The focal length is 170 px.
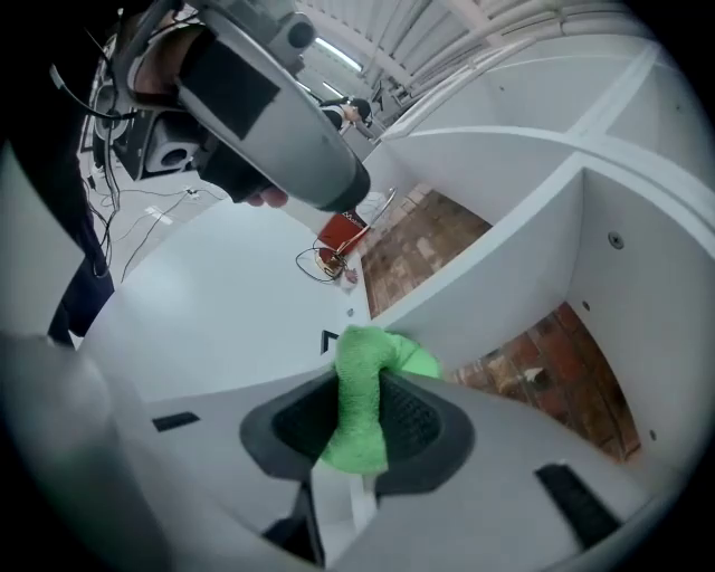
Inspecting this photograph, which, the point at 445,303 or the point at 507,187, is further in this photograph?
the point at 507,187

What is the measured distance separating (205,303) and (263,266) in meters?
0.209

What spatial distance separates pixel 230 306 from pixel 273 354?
0.146 m

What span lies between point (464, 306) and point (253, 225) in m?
0.681

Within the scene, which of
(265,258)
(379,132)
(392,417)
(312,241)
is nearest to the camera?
(392,417)

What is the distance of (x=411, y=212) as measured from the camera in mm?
743

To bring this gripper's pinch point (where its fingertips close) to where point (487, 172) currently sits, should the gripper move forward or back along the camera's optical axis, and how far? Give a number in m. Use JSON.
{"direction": "forward", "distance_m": 0.085}

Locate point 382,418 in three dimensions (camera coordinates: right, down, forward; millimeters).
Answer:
(13, 80, 87)

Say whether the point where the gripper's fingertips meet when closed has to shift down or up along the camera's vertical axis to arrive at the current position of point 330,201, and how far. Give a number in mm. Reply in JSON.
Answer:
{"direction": "up", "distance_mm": 83}

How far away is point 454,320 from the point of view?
0.434 feet

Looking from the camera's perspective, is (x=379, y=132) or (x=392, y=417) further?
(x=379, y=132)

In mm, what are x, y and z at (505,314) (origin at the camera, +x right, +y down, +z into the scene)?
(149, 29, 143)

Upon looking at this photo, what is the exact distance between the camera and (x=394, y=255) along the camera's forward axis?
0.702 meters

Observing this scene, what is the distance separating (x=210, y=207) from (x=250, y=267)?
0.942 feet

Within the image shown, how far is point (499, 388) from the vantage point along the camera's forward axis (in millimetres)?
238

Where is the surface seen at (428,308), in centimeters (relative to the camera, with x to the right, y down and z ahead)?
(4.8, 1.6, 11.7)

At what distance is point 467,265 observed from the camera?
0.315 feet

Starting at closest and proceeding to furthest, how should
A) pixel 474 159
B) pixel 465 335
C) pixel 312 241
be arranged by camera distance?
pixel 465 335 < pixel 474 159 < pixel 312 241

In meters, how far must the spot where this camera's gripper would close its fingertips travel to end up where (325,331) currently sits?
0.387

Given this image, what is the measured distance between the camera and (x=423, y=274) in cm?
52.8

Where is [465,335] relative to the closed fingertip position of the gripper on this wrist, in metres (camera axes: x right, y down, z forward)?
(0.117, -0.001, 0.053)

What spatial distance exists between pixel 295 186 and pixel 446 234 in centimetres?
58.2

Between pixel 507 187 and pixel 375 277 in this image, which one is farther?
pixel 375 277

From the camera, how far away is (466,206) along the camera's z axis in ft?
1.319

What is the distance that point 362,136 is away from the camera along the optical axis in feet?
8.333

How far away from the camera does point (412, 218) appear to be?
2.340 ft
